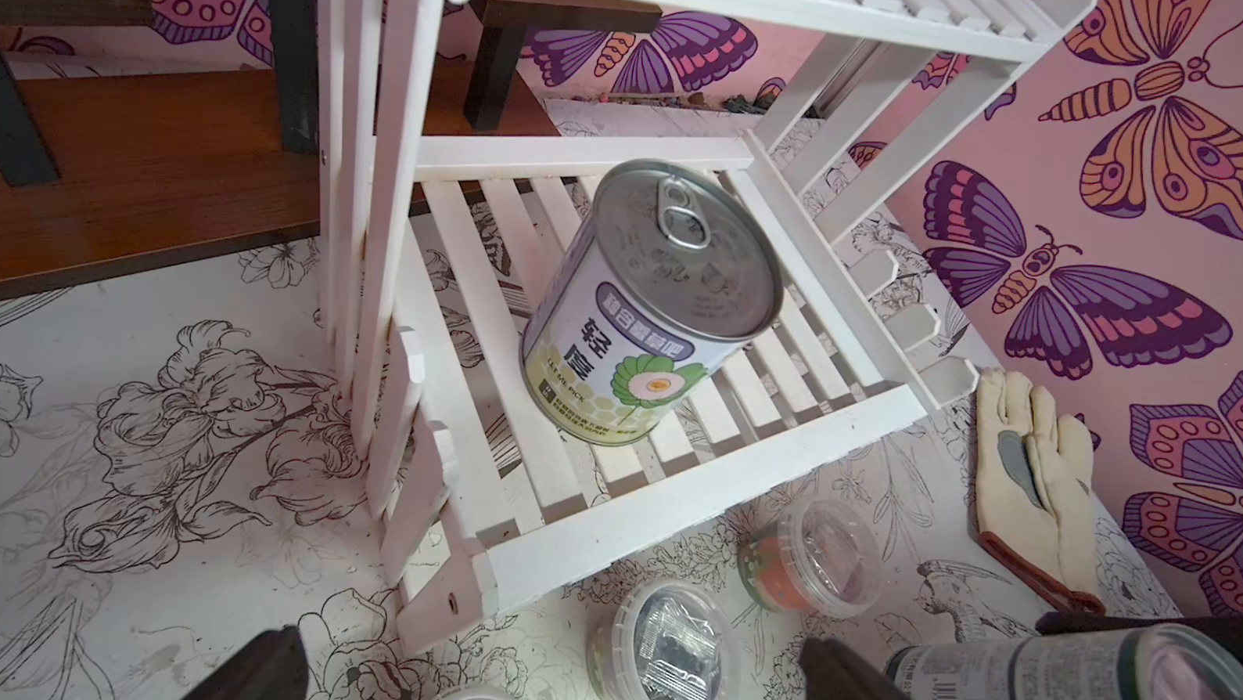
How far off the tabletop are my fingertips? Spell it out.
nine inches
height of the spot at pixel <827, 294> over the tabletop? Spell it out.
five inches
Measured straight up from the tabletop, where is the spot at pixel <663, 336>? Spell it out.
eight inches
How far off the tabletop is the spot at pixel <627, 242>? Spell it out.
eight inches
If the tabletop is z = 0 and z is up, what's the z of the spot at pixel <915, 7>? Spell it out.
eleven inches
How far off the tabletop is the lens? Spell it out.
thirteen inches
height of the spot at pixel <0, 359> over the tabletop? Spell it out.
zero inches
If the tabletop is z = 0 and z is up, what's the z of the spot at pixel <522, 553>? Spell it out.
six inches
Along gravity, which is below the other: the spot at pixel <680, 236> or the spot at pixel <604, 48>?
the spot at pixel <604, 48>
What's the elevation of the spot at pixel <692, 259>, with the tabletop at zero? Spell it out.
eight inches
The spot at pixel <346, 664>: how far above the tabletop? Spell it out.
zero inches
